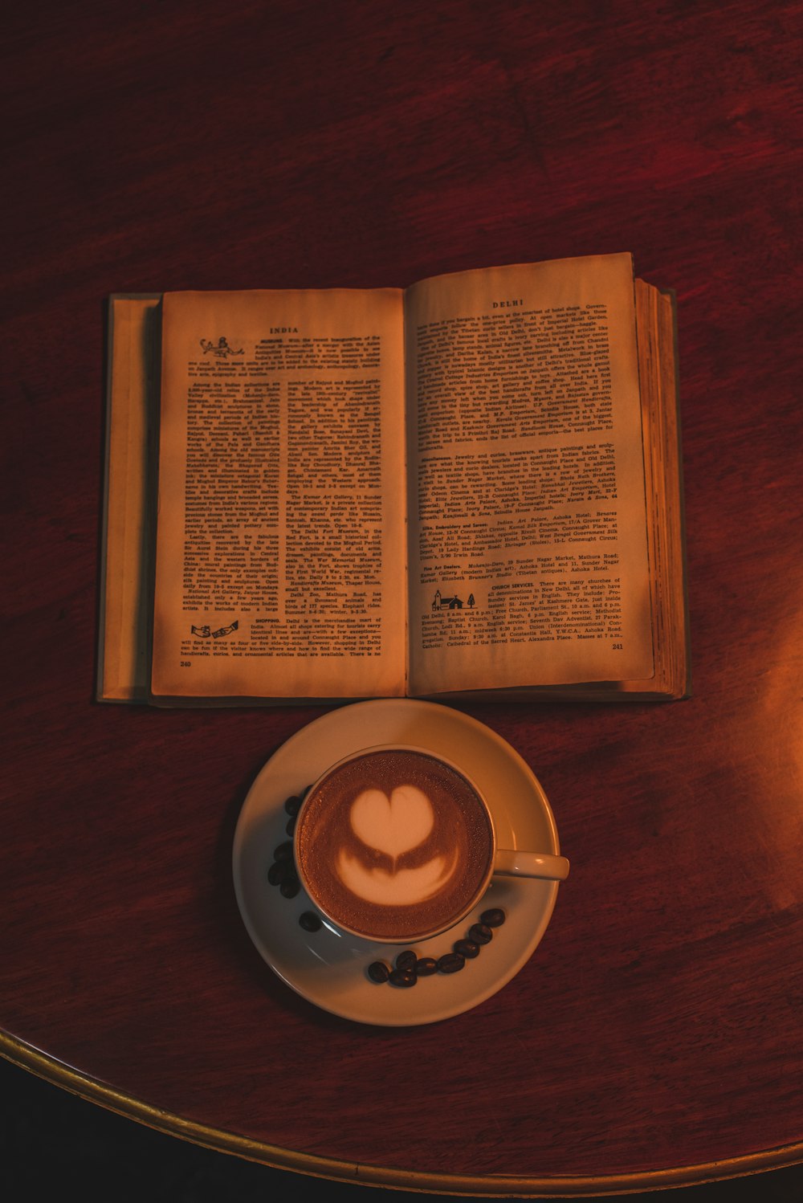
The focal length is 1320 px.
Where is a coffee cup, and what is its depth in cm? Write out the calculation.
Position in the image: (401, 846)
Edges: (294, 831), (568, 867)
Apparent size = √((568 - 294)² + (867 - 831)²) = 276 px
Physical size ≈ 11.9 cm
Depth = focal length · physical size / apparent size = 1320 · 11.9 / 276 = 56.9 cm
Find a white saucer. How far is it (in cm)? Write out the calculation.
Position in the image: (351, 956)
Edges: (339, 1014), (450, 709)
Apparent size = √((450 - 339)² + (1014 - 709)²) = 325 px
Physical size ≈ 14.7 cm
Depth = focal length · physical size / apparent size = 1320 · 14.7 / 325 = 59.7 cm
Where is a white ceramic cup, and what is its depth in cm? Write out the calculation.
Position in the image: (399, 910)
Edges: (294, 845), (568, 874)
Apparent size = √((568 - 294)² + (874 - 845)²) = 276 px
Physical size ≈ 11.6 cm
Depth = focal length · physical size / apparent size = 1320 · 11.6 / 276 = 55.5 cm
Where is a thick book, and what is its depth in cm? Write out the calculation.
Position in the image: (396, 490)
Edges: (107, 514), (679, 471)
Apparent size = √((679 - 107)² + (514 - 471)²) = 574 px
Physical size ≈ 27.2 cm
Depth = focal length · physical size / apparent size = 1320 · 27.2 / 574 = 62.6 cm
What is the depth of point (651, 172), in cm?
64.0
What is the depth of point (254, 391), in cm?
63.8
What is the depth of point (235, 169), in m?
0.65
